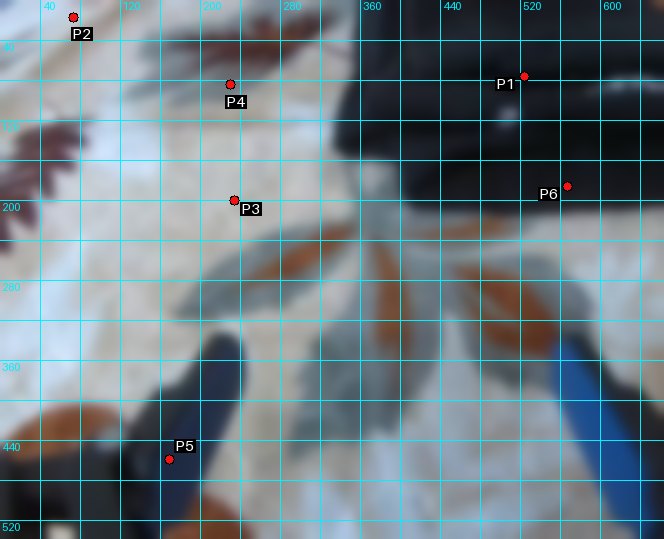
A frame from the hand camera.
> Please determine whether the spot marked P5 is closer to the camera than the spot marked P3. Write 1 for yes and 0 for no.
1
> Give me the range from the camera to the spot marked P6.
~183 mm
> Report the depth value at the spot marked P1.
~167 mm
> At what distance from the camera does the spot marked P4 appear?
~244 mm
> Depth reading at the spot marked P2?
~318 mm
